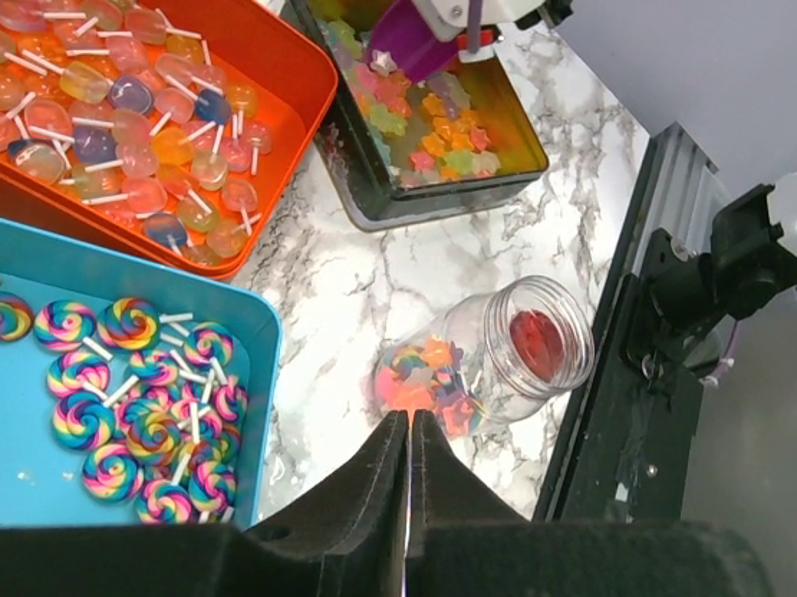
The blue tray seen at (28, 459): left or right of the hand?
left

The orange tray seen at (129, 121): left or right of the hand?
left

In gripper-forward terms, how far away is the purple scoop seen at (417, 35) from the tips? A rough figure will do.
33 centimeters

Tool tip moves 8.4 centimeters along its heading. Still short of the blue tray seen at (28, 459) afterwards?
no

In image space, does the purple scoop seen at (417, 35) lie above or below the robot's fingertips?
above

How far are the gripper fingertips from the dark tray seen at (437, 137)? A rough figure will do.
37 centimeters

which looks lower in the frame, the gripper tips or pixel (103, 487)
pixel (103, 487)

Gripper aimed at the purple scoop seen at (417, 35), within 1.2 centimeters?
no

